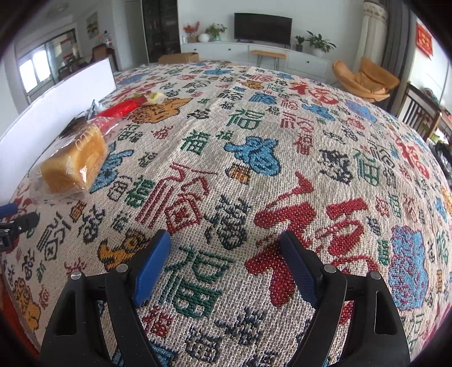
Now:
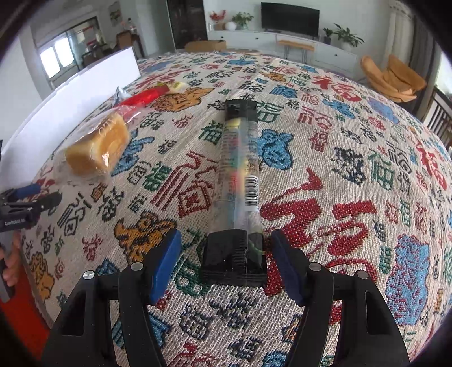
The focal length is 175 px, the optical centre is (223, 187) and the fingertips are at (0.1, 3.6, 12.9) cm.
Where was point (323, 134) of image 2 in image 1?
[308, 138]
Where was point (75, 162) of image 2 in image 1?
[52, 178]
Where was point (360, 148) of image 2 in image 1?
[344, 148]
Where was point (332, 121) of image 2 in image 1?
[313, 124]
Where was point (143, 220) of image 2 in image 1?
[129, 240]
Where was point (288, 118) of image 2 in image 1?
[271, 124]
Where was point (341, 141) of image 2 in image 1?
[325, 143]
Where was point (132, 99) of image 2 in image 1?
[109, 111]
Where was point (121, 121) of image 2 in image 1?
[99, 133]
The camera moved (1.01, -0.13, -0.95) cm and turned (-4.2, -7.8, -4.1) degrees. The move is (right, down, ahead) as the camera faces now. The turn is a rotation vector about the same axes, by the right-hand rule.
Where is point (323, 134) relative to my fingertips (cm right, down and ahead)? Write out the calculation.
Same point in image 1: (308, 138)
Lens distortion: too large to triangulate
Depth by eye ~ 17.0 cm
Right of the camera ~ 11.5 cm
Down from the camera ~ -6.0 cm
From the fingertips = (right, down, depth) - fingertips = (11.5, -6.0, 17.0) - (0.1, 3.6, 12.9) = (11.4, -9.6, 4.1) cm
Would closing now pinch that exact spot? no
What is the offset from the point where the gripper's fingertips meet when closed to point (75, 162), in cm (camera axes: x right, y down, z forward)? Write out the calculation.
Same point in image 1: (52, 178)
Lens distortion: too large to triangulate
Depth by eye ~ 13.6 cm
Right of the camera ~ -15.9 cm
Down from the camera ~ -2.6 cm
From the fingertips = (right, down, depth) - fingertips = (-15.9, -2.6, 13.6) - (0.1, 3.6, 12.9) = (-16.0, -6.2, 0.7) cm
Would closing now pinch that exact spot? no
